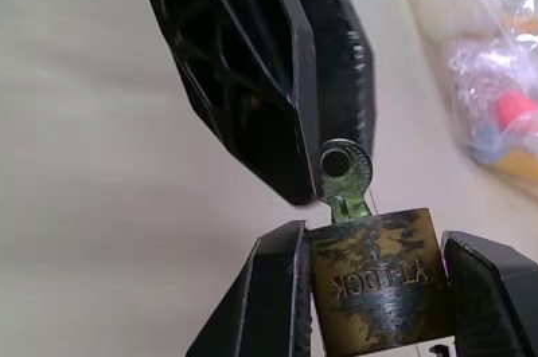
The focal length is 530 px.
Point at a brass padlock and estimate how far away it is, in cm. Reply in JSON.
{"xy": [379, 278], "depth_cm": 9.6}
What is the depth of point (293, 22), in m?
0.092
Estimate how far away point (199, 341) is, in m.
0.069
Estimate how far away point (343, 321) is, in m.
0.094
